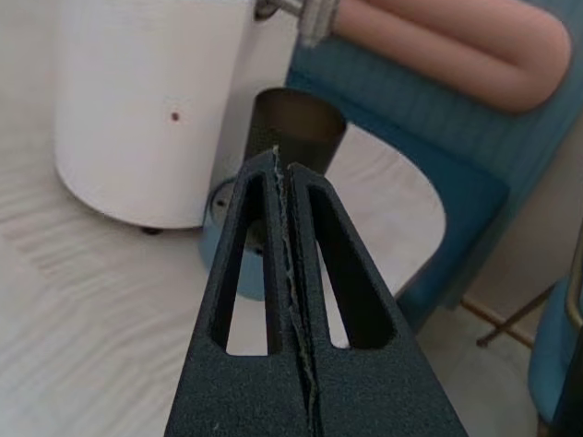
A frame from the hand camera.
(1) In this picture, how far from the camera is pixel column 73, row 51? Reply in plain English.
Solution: Estimated at 1.6 ft.
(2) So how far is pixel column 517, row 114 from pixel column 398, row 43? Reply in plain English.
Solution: 1.0 ft or so.
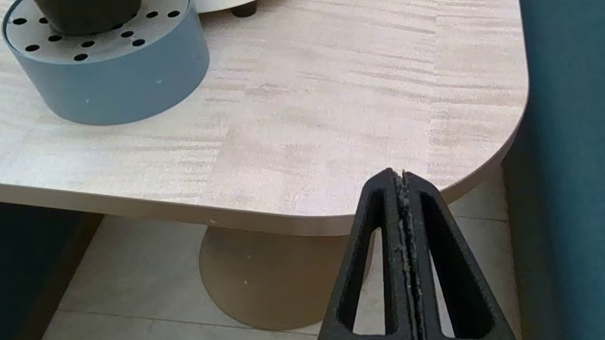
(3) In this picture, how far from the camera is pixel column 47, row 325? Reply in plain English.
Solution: Estimated at 3.5 ft.
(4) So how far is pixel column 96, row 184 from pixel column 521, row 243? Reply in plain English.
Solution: 2.3 ft or so.
